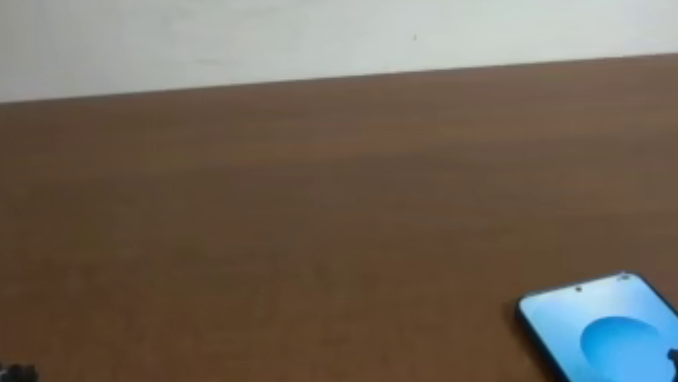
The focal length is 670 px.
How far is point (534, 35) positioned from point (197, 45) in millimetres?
312

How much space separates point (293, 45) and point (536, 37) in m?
0.229

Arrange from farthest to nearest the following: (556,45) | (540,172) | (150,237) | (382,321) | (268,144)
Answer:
(556,45) → (268,144) → (540,172) → (150,237) → (382,321)

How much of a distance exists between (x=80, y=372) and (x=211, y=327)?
6.6cm

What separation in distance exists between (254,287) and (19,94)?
35.2 centimetres

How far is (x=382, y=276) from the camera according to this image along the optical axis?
0.382 metres

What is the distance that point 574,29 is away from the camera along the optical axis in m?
0.615

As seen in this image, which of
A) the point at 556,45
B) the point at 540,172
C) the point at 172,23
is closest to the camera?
the point at 540,172

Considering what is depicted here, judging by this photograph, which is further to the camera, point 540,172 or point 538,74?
point 538,74

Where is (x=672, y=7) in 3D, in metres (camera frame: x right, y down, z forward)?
(0.320, -0.176, 0.613)

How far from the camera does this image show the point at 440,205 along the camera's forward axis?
0.440 m

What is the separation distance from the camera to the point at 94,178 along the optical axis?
49.0 cm

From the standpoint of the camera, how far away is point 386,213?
17.16 inches

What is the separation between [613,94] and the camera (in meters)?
0.568

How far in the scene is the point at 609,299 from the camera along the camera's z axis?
34.3 cm

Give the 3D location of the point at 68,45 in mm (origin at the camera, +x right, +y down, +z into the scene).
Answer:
(-235, -127, 580)

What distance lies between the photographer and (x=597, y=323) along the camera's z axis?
0.330 metres

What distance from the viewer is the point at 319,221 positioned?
0.430 meters

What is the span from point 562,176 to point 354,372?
0.741 ft

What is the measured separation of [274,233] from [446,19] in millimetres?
291

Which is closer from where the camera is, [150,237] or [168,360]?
[168,360]

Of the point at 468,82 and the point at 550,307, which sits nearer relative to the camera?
the point at 550,307

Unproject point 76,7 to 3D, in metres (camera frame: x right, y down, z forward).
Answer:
(-0.222, -0.156, 0.564)
